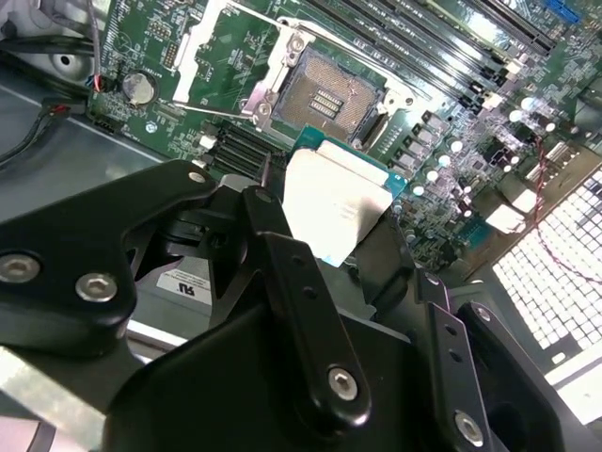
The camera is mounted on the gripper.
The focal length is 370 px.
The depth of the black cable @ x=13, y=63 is 25.3 cm.
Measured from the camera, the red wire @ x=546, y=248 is 24.1 cm away.
